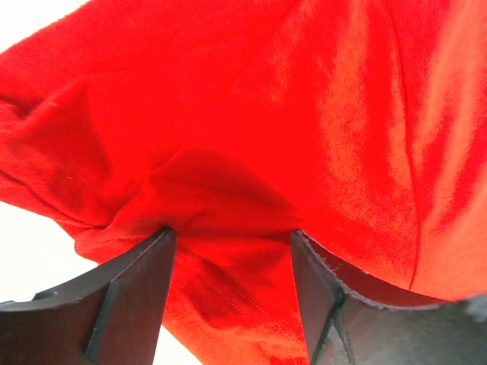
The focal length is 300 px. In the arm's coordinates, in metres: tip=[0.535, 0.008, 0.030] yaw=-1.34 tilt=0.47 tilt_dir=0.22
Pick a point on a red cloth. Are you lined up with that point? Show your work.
Red cloth: pixel (237, 123)
Spot straight below the gripper: (232, 233)
Error right in the picture ~ 0.003 m
Error up in the picture ~ 0.056 m
Picture right, in the arm's axes = (cos(yaw), sin(yaw)) = (cos(-1.34), sin(-1.34)) = (0.229, -0.973)
Picture up, in the arm's axes = (-sin(yaw), cos(yaw)) = (0.973, 0.229)
Move = error right * picture right + error up * picture up = 0.003 * (0.229, -0.973) + 0.056 * (0.973, 0.229) = (0.055, 0.010) m
Goal = tip + move = (0.535, 0.008) + (0.055, 0.010) = (0.590, 0.018) m
Length of the move = sqrt(0.055**2 + 0.010**2) = 0.056 m
Lined up (within 0.02 m)? 0.056 >= 0.02, so no
